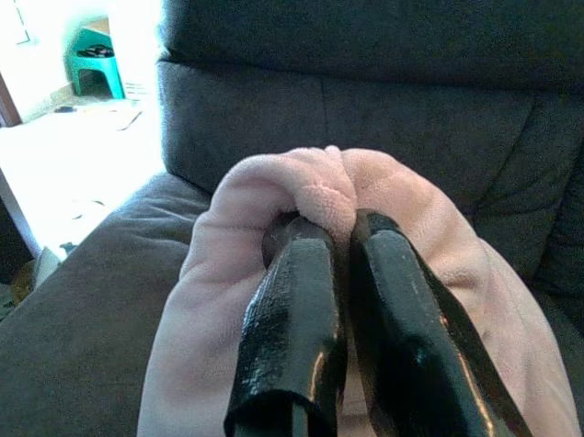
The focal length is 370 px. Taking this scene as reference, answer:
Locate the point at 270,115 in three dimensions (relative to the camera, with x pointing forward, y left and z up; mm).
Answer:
(545, 32, 153)

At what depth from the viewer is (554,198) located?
587 mm

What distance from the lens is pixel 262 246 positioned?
0.361ft

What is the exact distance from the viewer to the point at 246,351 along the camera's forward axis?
0.189 feet

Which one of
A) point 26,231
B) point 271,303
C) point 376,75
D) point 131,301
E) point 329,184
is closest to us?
point 271,303

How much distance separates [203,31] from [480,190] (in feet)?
1.576

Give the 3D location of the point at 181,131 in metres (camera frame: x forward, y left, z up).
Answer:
(0.570, 0.171, 0.134)

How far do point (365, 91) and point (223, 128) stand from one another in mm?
218

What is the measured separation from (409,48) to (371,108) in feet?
0.311

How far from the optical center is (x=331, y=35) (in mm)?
506

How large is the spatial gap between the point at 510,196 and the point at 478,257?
55.3 centimetres

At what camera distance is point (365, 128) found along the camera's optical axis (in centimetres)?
54.6

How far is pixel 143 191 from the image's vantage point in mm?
591

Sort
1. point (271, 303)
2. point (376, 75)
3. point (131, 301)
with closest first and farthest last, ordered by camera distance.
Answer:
point (271, 303), point (131, 301), point (376, 75)

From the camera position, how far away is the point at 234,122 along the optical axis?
54.8 centimetres

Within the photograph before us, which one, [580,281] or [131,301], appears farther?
[580,281]

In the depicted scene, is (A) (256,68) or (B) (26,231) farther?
(B) (26,231)

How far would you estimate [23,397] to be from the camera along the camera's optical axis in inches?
12.08

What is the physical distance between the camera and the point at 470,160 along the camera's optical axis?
558mm

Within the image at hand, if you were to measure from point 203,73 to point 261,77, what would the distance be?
8.9 centimetres

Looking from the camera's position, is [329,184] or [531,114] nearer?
[329,184]

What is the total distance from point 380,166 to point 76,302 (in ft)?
1.280

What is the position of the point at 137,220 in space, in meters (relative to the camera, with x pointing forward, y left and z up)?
(0.522, 0.220, -0.003)
